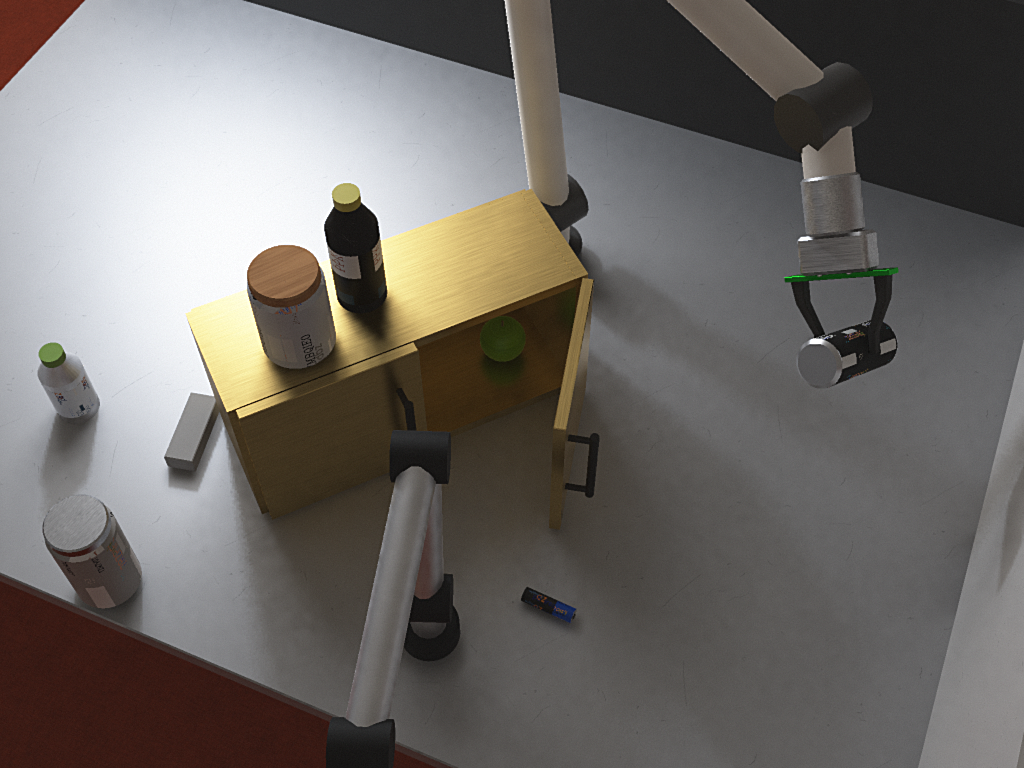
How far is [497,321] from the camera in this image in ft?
5.50

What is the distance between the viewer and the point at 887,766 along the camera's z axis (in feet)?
4.64

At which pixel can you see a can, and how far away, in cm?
(844, 355), 131.9 cm

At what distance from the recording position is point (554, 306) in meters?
1.63

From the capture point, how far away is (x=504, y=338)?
1.66 m

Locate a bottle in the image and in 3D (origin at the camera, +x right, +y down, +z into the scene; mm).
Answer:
[67,384], at (-557, 1, 1602)

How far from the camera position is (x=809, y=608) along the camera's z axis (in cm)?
152.0

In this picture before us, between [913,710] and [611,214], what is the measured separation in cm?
81.1

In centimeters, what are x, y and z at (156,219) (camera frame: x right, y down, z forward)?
(-52.0, -24.1, 187.1)

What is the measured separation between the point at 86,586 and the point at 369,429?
0.37 m

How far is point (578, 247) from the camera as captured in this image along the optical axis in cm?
179.2

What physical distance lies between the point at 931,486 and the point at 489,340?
591 millimetres

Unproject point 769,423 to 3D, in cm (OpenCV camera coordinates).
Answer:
(33.6, 5.2, 166.7)

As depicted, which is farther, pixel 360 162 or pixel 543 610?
pixel 360 162

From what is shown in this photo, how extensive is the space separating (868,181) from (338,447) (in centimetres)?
91.2

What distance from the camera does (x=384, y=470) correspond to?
1.62 m

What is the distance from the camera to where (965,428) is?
166.2 centimetres

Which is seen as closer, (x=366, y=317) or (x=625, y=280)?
(x=366, y=317)

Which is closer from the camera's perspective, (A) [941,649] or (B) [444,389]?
(A) [941,649]
